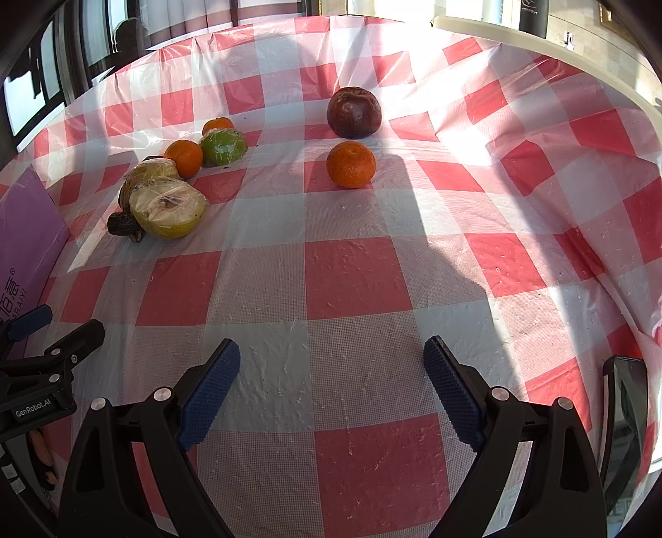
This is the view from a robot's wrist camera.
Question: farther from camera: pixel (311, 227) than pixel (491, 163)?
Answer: Nope

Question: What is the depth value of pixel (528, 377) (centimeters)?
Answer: Around 10.2 centimeters

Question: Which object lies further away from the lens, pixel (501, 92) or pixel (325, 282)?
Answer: Pixel (501, 92)

